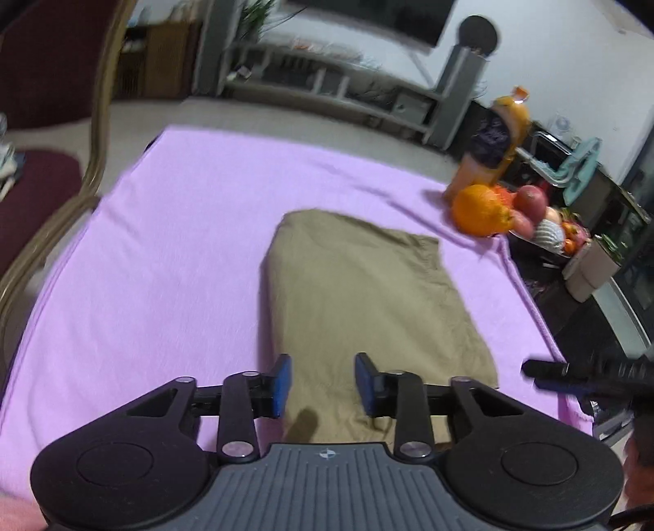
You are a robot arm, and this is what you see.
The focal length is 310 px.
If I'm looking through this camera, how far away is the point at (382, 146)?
189.5 centimetres
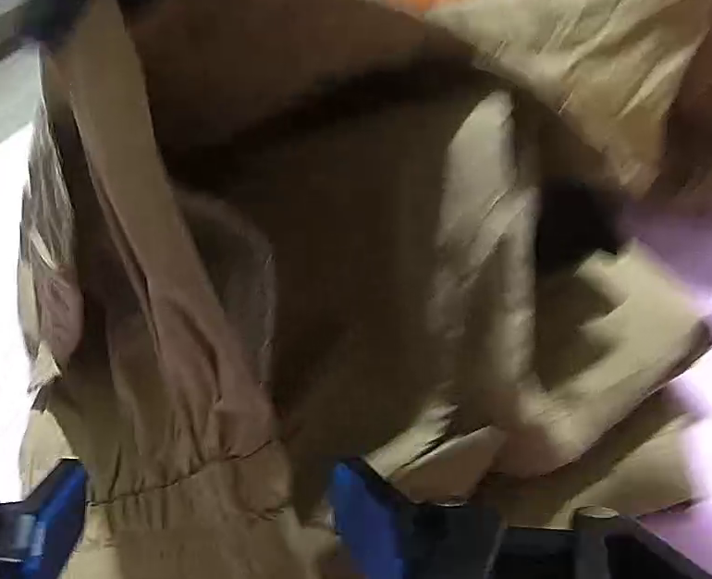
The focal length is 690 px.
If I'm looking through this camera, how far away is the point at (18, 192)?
40.2 centimetres
